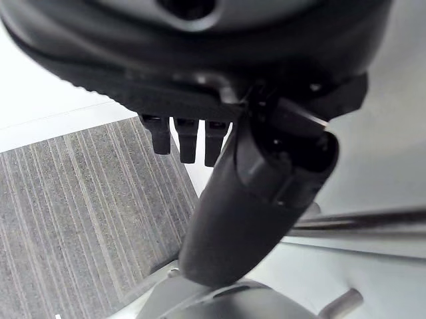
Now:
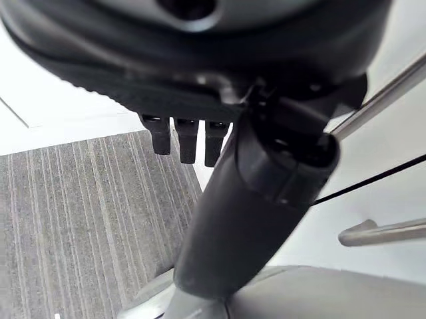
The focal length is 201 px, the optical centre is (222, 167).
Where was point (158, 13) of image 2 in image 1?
on the gripper
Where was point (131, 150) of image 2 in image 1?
[112, 143]
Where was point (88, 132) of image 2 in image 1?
[63, 127]
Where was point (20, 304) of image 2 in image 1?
[20, 308]
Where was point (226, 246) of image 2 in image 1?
on the gripper
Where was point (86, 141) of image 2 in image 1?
[63, 137]
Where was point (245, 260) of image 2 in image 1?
on the gripper
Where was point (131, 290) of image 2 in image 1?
[127, 287]
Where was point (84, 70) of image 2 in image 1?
on the gripper
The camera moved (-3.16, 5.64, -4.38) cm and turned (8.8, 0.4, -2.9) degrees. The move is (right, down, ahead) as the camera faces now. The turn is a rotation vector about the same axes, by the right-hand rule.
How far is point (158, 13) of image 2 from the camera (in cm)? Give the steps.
In image 1: it moves with the camera, so can't triangulate
Depth by eye ~ 4.1 cm
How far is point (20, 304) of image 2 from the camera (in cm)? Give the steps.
In image 1: (20, 308)
Lens distortion: too large to triangulate
Depth by eye ~ 42.4 cm
